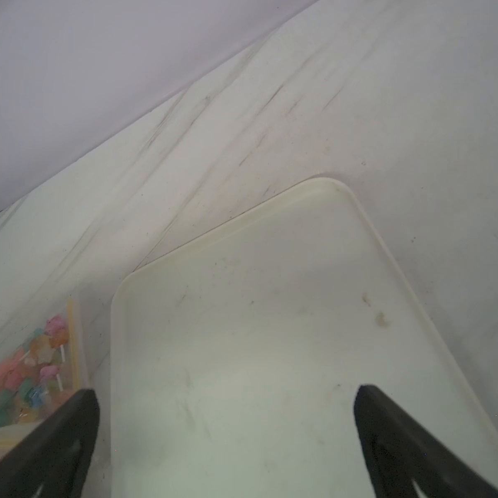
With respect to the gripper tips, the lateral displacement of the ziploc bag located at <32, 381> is twenty-two centimetres to the left.
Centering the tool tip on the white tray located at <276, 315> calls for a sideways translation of four centimetres to the right.
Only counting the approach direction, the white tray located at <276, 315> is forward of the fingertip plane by twelve centimetres.
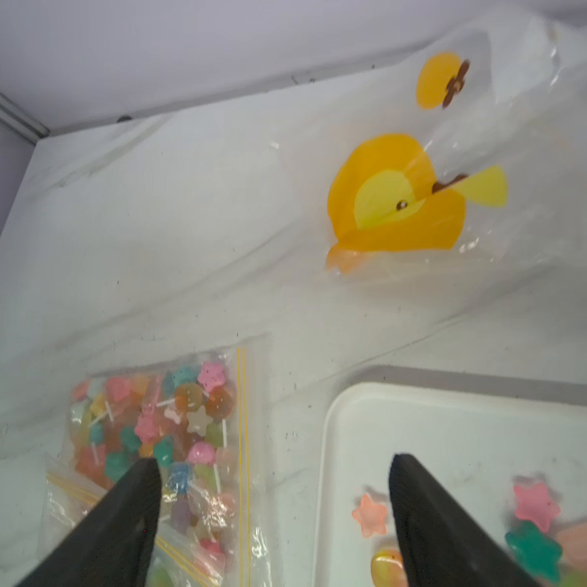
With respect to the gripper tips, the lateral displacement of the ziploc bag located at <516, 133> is eighteen centimetres to the right.
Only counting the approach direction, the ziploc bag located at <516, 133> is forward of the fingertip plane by twenty-one centimetres.
